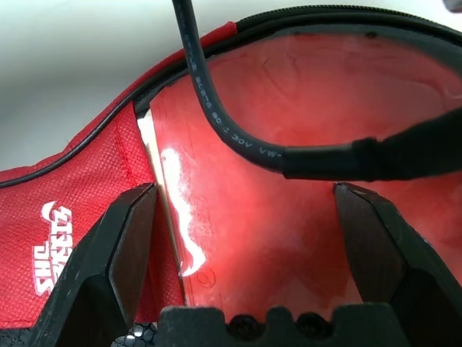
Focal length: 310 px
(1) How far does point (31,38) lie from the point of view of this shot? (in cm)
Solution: Around 13.9 centimetres
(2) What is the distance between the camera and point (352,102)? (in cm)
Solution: Around 12.7 centimetres
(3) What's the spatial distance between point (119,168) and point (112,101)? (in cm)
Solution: Around 3.9 centimetres
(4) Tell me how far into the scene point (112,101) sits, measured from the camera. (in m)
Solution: Around 0.136 metres
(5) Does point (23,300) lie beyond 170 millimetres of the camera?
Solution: No
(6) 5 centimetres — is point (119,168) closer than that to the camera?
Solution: No
